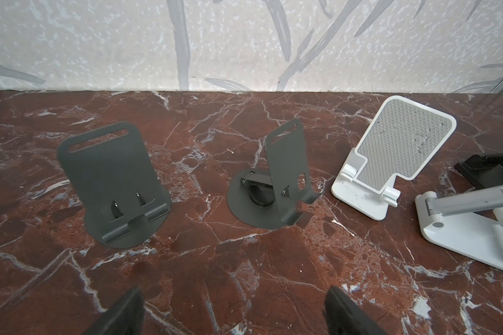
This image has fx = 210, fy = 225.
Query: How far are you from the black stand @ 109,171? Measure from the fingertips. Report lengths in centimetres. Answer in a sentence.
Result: Measured from the fingertips, the black stand @ 109,171 is 13.8 centimetres away.
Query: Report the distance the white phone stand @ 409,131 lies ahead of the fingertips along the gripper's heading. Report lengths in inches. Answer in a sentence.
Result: Along the tool axis, the white phone stand @ 409,131 sits beyond the tool tip by 6.1 inches.
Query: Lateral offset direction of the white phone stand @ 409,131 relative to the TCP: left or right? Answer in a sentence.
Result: With the gripper as reference, the white phone stand @ 409,131 sits to the right.
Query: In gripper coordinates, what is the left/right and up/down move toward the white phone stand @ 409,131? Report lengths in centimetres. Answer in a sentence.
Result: In the gripper frame, pointing the fingers straight at the white phone stand @ 409,131 calls for a shift of 18.0 centimetres right and 2.8 centimetres up.
